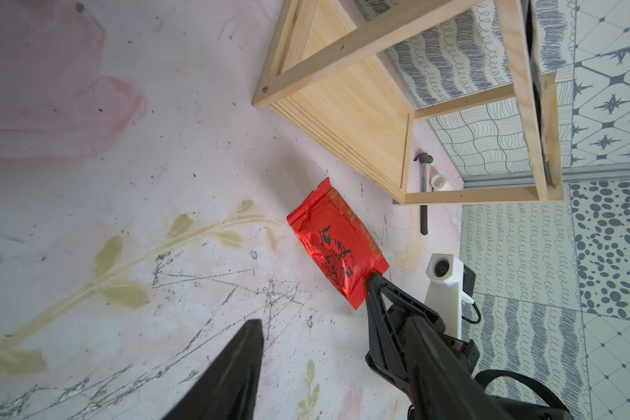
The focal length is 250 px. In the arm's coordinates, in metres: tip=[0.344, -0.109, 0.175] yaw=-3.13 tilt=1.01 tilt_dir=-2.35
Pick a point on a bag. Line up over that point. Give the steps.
Bag: at (338, 244)
Where the gripper would land: (184, 284)
Error right in the picture ≈ 0.095 m
Error up in the picture ≈ 0.028 m
Picture right, in the arm's axes = (cos(yaw), sin(yaw)) = (cos(-3.13), sin(-3.13)) = (-1.000, -0.012)
Picture up, in the arm's axes = (-sin(yaw), cos(yaw)) = (0.012, -1.000)
Move = error right × picture right + error up × picture up = 0.095 × (-1.000, -0.012) + 0.028 × (0.012, -1.000) = (-0.095, -0.029) m
Target = tip + move = (0.344, -0.109) + (-0.095, -0.029) = (0.249, -0.138) m
Length of the move = √((-0.095)² + (-0.029)²) = 0.099 m
Lined up before moving (within 0.02 m)? 0.099 ≥ 0.02, so no
